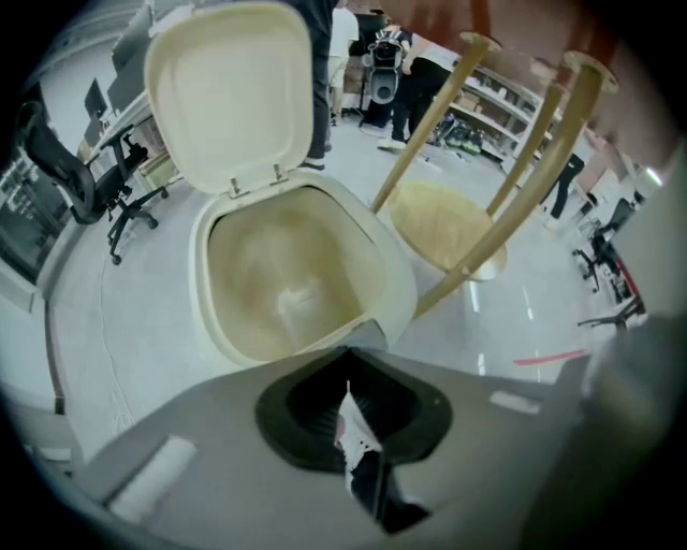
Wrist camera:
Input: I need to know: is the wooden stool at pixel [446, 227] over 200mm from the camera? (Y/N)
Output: Y
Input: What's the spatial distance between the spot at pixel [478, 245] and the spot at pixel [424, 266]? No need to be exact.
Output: About 423mm
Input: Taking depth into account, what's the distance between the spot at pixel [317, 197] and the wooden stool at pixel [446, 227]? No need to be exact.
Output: About 323mm
